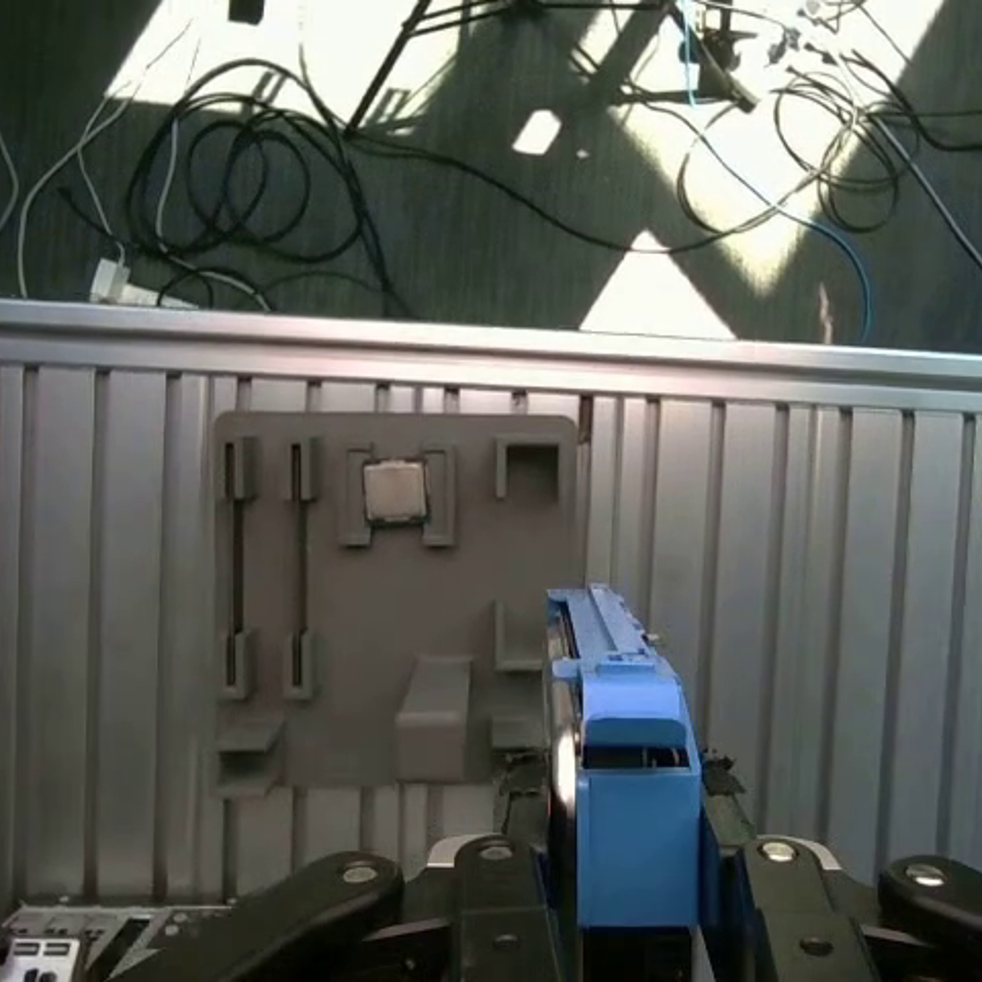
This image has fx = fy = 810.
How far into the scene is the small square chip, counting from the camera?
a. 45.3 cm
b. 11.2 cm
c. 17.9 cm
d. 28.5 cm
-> a
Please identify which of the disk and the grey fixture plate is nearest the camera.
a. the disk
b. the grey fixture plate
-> a
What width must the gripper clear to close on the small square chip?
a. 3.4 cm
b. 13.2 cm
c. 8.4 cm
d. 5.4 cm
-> a
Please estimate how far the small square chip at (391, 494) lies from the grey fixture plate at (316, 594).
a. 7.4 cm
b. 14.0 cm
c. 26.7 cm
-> a
